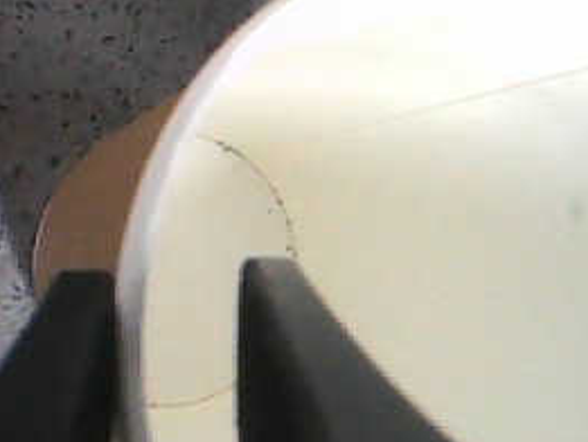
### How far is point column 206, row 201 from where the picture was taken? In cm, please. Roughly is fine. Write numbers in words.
twenty-three centimetres

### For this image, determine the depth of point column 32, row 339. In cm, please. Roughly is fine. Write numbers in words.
ten centimetres

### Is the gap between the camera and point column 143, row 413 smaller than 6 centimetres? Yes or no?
no

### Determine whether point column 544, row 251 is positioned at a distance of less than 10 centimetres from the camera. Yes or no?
no

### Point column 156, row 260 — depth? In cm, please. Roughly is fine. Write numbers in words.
twenty-two centimetres

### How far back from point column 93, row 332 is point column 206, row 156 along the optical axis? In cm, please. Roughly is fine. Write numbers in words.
twelve centimetres

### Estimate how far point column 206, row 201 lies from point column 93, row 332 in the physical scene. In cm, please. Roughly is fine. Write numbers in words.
thirteen centimetres

